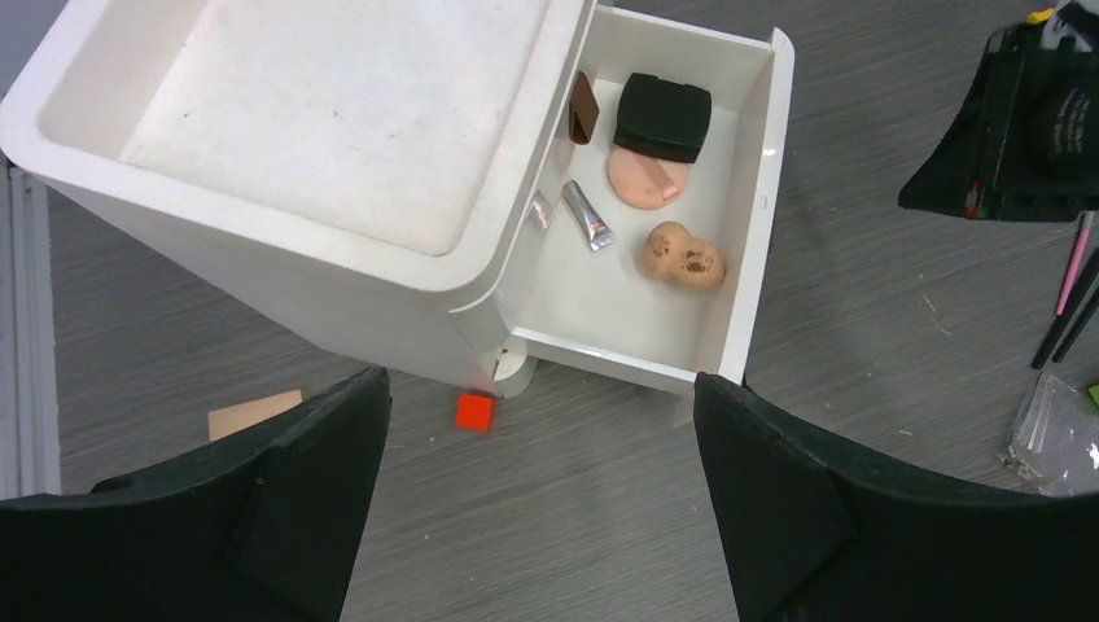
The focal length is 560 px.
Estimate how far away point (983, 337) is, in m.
0.459
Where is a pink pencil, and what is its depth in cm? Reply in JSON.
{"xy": [1081, 246], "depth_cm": 47.6}
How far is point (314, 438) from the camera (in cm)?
10.2
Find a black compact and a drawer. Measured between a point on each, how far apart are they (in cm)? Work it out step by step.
Black compact: at (661, 128), depth ~ 39.4 cm
Drawer: at (608, 320), depth ~ 38.3 cm
Offset across the image ~ 14.0 cm
Depth offset = 39.4 - 38.3 = 1.1 cm
Straight-line distance = sqrt(offset across the image**2 + depth offset**2) = sqrt(14.0**2 + 1.1**2) = 14.0 cm
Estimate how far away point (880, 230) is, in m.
0.489
